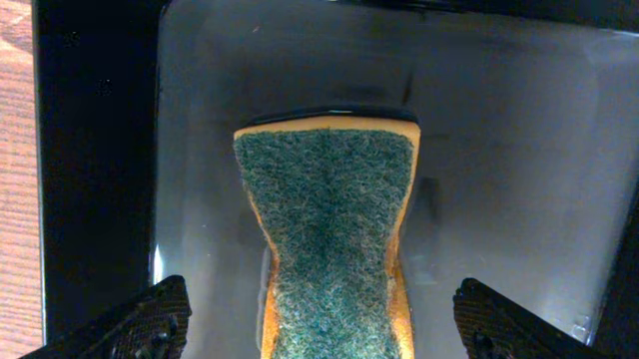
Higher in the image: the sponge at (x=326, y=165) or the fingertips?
the sponge at (x=326, y=165)
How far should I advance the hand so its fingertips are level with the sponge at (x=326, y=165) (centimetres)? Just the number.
2.1
